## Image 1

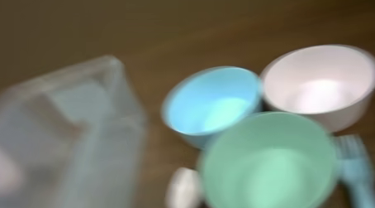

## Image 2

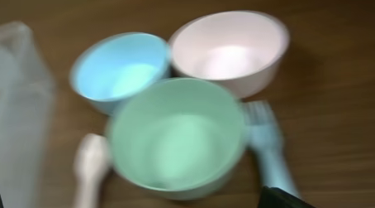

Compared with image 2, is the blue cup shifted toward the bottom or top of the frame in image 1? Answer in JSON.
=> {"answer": "bottom"}
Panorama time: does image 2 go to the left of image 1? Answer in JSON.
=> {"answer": "no"}
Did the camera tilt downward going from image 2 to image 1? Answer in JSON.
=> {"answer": "no"}
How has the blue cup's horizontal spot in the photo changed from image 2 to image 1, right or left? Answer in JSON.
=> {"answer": "right"}
